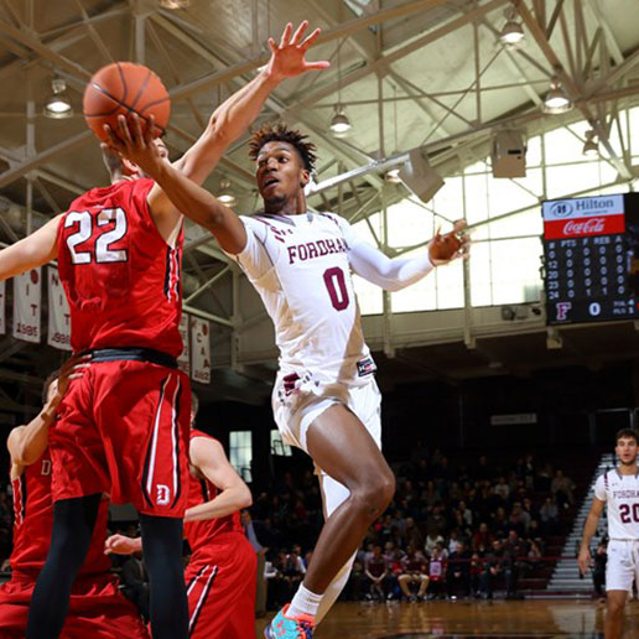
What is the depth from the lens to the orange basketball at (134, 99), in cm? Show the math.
Edges: (82, 102), (170, 102)
True size across the line of sight ≈ 26.7 cm
Apparent size = 170 − 82 = 88 px
Focal length ≈ 1240 px
Depth = focal length × true size / apparent size = 1240 × 26.7 / 88 = 376.2 cm
